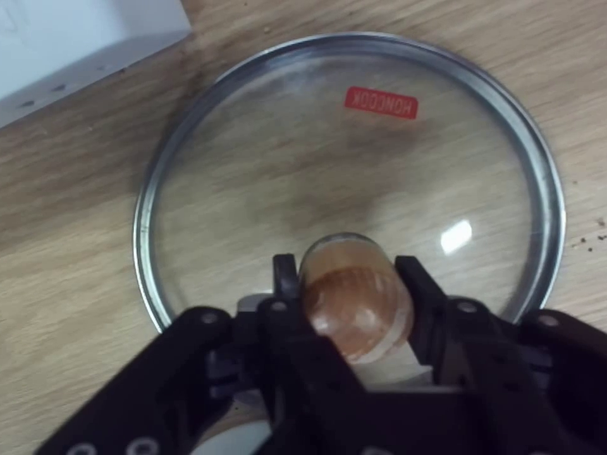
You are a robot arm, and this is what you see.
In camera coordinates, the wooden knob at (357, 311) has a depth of fourteen centimetres.
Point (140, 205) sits twenty centimetres from the camera.
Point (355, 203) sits twenty centimetres from the camera.
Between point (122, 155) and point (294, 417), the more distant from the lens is point (122, 155).
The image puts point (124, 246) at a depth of twenty-one centimetres.
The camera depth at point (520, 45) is eighteen centimetres.
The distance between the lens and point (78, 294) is twenty-one centimetres.
